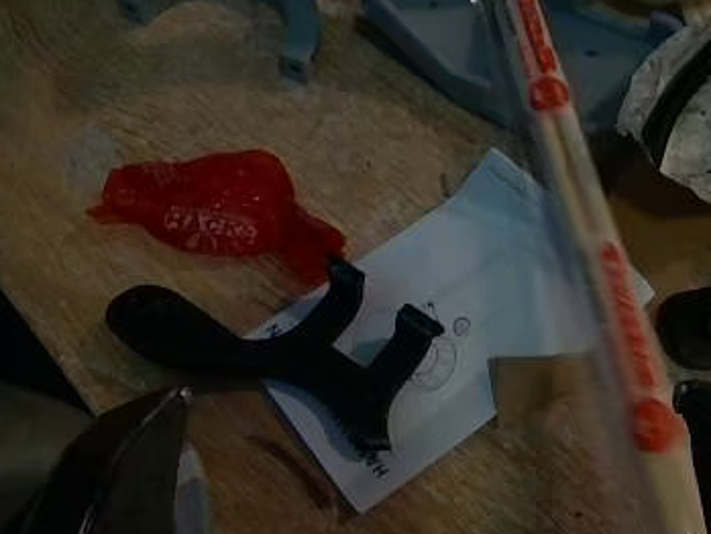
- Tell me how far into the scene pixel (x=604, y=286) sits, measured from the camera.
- Estimated at 18.5cm.
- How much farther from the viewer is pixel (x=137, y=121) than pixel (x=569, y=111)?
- Close to 4.7cm.
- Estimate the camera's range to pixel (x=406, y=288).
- It's about 21.5cm away.
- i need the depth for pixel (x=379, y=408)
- Roughly 19.6cm from the viewpoint.
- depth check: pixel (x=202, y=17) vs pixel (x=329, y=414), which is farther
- Farther: pixel (x=202, y=17)
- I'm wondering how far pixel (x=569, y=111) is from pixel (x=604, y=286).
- It comes to 5.0cm.
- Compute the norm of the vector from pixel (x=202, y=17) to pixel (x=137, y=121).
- Estimated: 4.4cm.
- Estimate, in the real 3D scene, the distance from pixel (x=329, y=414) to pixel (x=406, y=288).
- About 3.9cm, straight-line.
